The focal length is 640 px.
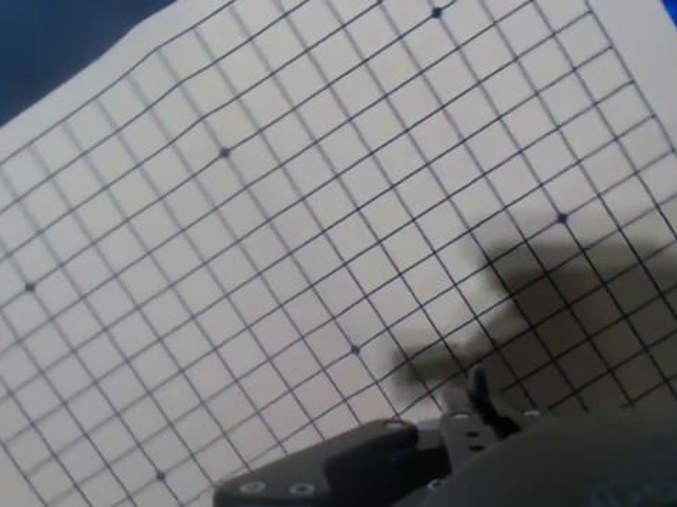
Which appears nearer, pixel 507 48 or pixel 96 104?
pixel 507 48

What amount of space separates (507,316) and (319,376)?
4.57 inches

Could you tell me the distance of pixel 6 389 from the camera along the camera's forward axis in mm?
395

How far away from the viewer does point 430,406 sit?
0.375 meters

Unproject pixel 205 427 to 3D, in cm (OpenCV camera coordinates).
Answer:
(-8.0, 10.5, 38.8)

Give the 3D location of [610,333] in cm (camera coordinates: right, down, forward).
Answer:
(15.7, 4.6, 36.3)

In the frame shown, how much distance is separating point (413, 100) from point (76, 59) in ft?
0.640

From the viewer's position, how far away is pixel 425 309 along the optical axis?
1.217 ft

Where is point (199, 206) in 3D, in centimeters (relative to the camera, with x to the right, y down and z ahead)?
(-8.1, -2.8, 37.7)

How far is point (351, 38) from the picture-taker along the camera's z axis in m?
0.362

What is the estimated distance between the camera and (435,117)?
361mm

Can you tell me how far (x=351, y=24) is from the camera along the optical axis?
1.185 ft

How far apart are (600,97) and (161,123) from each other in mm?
250

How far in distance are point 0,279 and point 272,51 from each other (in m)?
0.211

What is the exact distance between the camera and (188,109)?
14.64 inches

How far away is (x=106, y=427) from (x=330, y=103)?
0.773ft

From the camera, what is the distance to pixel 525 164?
35.9 centimetres

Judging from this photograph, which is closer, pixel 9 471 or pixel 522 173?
pixel 522 173

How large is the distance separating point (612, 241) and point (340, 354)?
0.170 meters

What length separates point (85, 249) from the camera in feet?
1.262

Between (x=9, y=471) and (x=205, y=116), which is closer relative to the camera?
(x=205, y=116)
